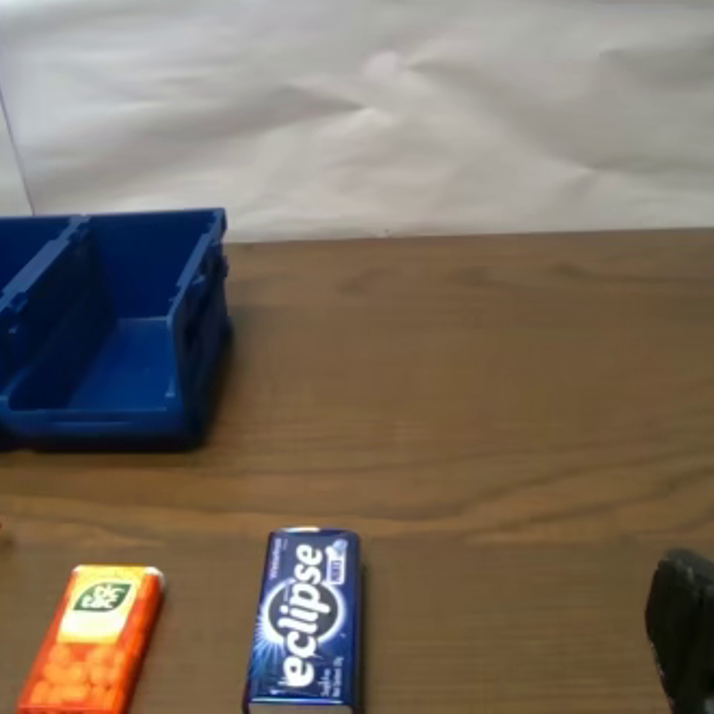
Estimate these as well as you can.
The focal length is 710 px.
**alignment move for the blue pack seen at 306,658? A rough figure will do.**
Just 0 inches to the left and 6 inches down.

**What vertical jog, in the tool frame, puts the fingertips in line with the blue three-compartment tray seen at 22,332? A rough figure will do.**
The gripper's vertical error to the blue three-compartment tray seen at 22,332, expressed in its own frame, is 4 inches down.

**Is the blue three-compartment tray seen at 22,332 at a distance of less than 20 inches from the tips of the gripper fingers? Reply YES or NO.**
YES.

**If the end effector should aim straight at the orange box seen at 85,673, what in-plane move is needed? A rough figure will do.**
You'd go 3 inches to the left and 6 inches down.

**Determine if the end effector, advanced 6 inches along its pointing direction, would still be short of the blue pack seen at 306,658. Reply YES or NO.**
NO.

